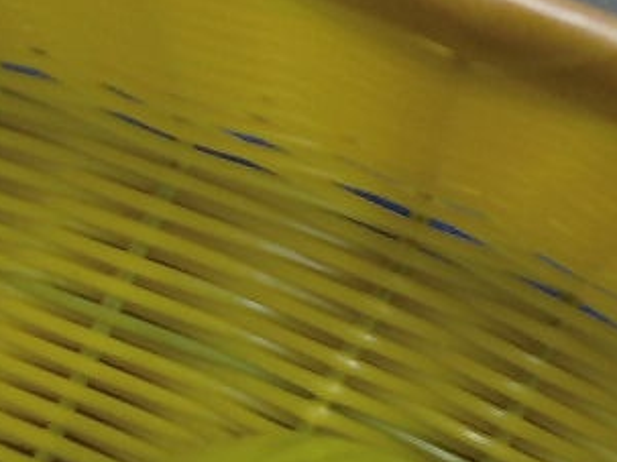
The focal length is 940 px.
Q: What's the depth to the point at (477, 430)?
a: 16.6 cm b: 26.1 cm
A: a
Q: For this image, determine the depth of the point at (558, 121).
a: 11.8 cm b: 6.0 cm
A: a
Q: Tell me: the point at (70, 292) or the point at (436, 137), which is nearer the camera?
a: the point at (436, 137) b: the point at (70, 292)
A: a
